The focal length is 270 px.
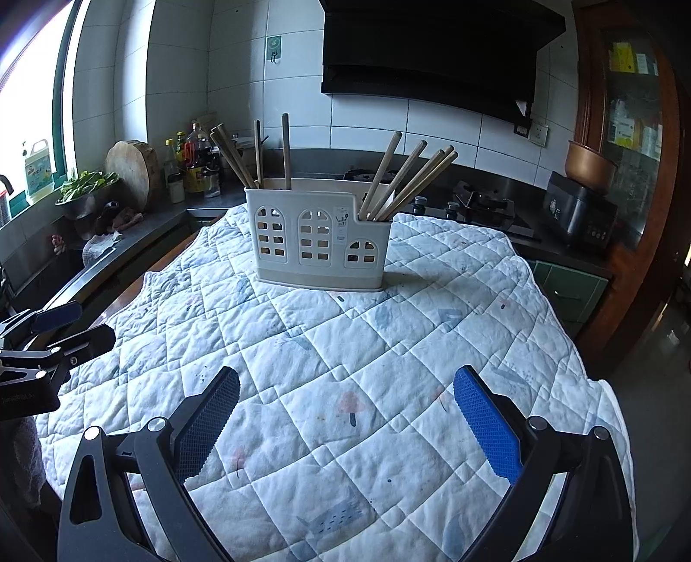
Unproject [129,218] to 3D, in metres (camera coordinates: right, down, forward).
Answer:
(-0.738, -0.259, 0.664)

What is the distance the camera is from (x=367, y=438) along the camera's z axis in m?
0.210

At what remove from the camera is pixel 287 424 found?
21.6 cm

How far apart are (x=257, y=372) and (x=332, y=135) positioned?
1.097 meters

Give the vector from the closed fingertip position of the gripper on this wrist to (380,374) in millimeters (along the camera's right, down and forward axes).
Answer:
(37, 47, 138)

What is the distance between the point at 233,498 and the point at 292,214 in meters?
0.313

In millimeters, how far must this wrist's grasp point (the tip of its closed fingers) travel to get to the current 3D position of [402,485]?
135

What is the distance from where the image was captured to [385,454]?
197 millimetres

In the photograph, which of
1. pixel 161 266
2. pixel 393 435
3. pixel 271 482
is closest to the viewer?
pixel 271 482

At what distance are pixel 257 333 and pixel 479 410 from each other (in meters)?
0.270

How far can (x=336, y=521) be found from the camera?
0.481 ft

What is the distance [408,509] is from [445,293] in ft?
1.001

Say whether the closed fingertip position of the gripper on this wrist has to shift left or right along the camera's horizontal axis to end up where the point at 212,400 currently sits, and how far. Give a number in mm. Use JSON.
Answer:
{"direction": "left", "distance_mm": 50}

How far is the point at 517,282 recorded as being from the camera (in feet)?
1.392

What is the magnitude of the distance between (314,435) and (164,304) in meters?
0.299

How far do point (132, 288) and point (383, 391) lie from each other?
18.15 inches

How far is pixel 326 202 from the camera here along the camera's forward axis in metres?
0.305

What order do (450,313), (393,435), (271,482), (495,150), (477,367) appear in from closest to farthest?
(271,482), (393,435), (477,367), (450,313), (495,150)

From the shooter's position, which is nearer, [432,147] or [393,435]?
[393,435]

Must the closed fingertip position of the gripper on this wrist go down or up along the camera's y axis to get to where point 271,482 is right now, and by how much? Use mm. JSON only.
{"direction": "down", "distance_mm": 115}

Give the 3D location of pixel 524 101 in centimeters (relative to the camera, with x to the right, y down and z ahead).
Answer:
(75.4, -81.0, 69.6)

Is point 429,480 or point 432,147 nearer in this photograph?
point 429,480

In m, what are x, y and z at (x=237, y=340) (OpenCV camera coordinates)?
(-0.127, 0.055, 0.296)

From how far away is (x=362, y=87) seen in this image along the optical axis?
0.827m

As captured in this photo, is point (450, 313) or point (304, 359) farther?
point (450, 313)

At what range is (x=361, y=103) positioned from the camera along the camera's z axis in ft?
3.017

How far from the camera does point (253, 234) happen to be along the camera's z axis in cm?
34.6
